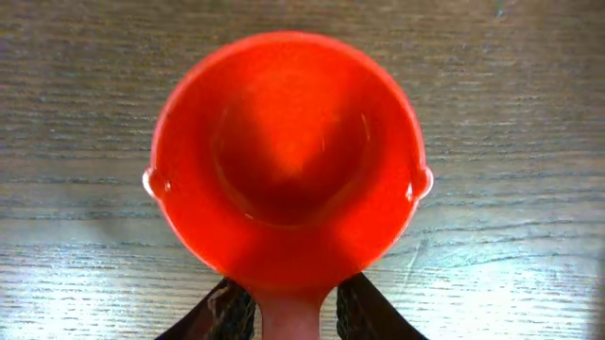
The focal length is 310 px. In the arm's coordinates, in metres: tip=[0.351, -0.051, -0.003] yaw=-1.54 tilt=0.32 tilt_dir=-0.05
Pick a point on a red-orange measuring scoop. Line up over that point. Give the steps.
Red-orange measuring scoop: at (288, 178)
Spot straight below the gripper: (300, 278)
Offset right in the image ≈ -0.004 m
Offset up in the image ≈ 0.032 m
Image right, in the arm's axes = (cos(yaw), sin(yaw)) = (cos(-1.54), sin(-1.54)) = (0.031, -1.000)
Image up, in the arm's axes = (-sin(yaw), cos(yaw)) = (1.000, 0.031)
Move = offset right * image right + offset up * image up = -0.004 * (0.031, -1.000) + 0.032 * (1.000, 0.031) = (0.032, 0.005) m
New position = tip + move = (0.351, -0.051) + (0.032, 0.005) = (0.383, -0.046) m
Distance to move = sqrt(0.032^2 + 0.005^2) = 0.032 m
Already lined up (within 0.02 m)? 0.032 >= 0.02, so no
